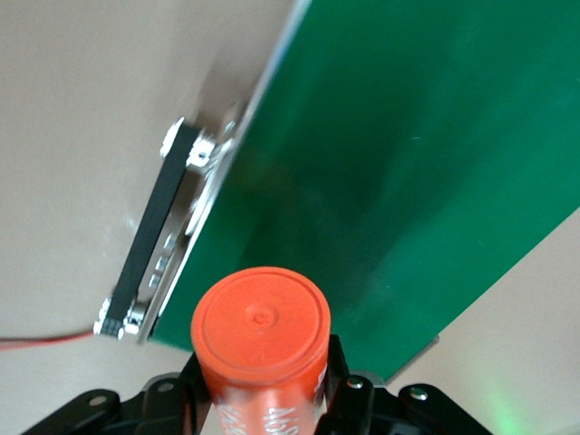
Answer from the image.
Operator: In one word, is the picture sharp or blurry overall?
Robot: Blurry
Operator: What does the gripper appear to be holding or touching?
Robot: It appears to be holding a round container with a lid.
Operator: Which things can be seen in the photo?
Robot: There is an orange lidded container, black gripper fingers, a green conveyor-like surface with a metal edge, a black belt on pulleys, a red wire and a pale surface.
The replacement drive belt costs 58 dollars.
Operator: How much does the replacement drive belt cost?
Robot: The replacement drive belt costs 58 dollars.
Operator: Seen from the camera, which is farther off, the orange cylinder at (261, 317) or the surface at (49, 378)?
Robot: Farther: the surface at (49, 378)
